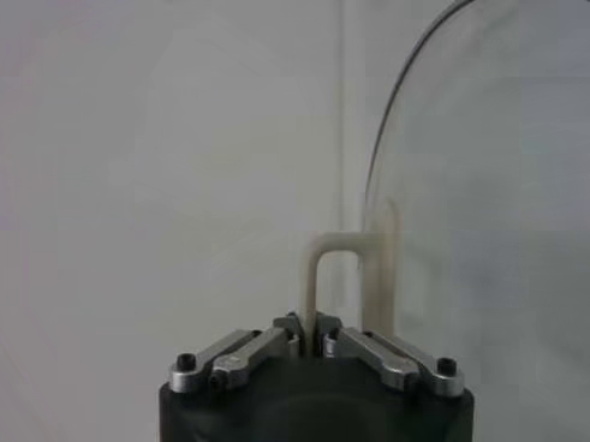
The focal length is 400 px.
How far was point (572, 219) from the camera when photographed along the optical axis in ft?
0.599

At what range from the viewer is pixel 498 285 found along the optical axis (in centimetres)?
23.5

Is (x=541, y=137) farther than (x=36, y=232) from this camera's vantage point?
No

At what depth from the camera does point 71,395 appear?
1.723 ft

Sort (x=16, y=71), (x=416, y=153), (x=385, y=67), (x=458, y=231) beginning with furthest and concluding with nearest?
(x=16, y=71)
(x=385, y=67)
(x=416, y=153)
(x=458, y=231)

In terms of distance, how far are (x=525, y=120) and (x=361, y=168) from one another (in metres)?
0.269

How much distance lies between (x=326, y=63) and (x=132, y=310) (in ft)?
1.403

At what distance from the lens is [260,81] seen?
0.535 m

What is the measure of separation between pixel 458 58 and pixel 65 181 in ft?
1.592

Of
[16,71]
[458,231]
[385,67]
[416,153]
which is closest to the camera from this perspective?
[458,231]

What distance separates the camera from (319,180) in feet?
1.799

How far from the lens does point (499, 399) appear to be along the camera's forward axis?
0.236 m

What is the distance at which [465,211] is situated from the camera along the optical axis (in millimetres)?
266

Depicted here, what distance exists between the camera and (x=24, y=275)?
514mm

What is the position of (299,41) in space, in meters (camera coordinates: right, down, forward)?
(0.006, -0.244, 0.538)

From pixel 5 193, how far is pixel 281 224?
365 millimetres

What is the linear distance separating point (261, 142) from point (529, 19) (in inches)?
14.72

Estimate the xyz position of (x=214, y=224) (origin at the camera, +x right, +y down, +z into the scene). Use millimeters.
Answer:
(-110, 4, 537)

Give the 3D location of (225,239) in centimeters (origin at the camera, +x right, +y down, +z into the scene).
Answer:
(-9.5, 2.5, 53.9)

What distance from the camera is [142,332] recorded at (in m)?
0.532

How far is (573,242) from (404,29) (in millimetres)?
243

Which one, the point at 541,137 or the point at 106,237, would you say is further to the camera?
the point at 106,237
